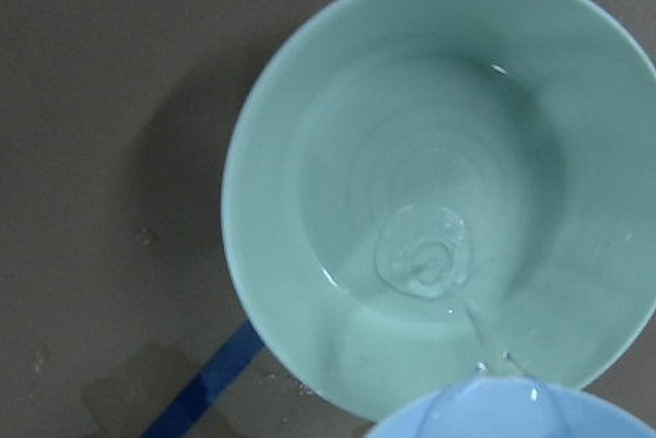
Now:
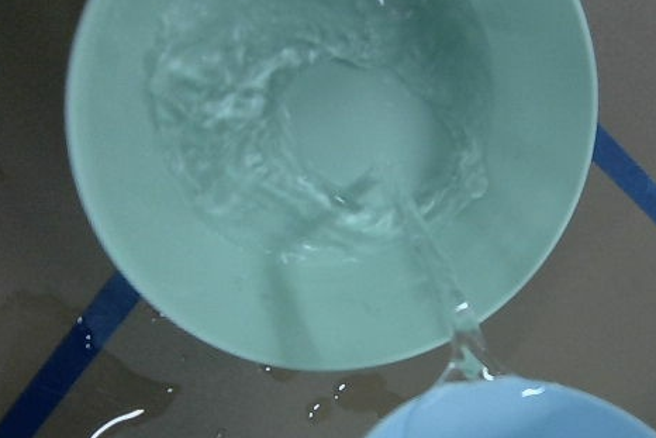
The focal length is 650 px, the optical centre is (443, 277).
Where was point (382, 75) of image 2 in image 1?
[485, 168]
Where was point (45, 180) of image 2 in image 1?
[188, 246]
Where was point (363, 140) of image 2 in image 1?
[464, 225]
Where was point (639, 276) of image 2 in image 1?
out of view
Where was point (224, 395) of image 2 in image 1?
out of view
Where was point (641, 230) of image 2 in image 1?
out of view
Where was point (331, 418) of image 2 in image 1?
out of view
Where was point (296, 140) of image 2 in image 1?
[404, 221]
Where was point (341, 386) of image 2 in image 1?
out of view
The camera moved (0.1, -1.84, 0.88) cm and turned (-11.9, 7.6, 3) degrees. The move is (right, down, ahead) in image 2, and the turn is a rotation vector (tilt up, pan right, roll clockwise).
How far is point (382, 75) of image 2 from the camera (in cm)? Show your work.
In image 1: (485, 168)
Lens distortion: small
With the camera's turn undone = (485, 168) rotated by (11.9, -7.6, -3) degrees = (388, 22)
Shift in y = 22 - 75 = -53 px
Pixels from centre = 22 - 277 = -255 px
Depth = (focal length * move down - pixels from centre * move ahead) / shift = (650 * (-1.84) - (-255) * 0.88) / (-53) = (-1196 - (-224.4)) / (-53) = -971.6 / (-53) = 18.3 cm
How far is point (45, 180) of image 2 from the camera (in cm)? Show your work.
In image 1: (188, 246)
Lens distortion: small
With the camera's turn undone = (188, 246) rotated by (11.9, -7.6, -3) degrees = (67, 118)
Shift in y = 118 - 180 = -62 px
Pixels from centre = 118 - 277 = -159 px
Depth = (focal length * move down - pixels from centre * move ahead) / shift = (650 * (-1.84) - (-159) * 0.88) / (-62) = (-1196 - (-139.92)) / (-62) = -1056.08 / (-62) = 17.0 cm
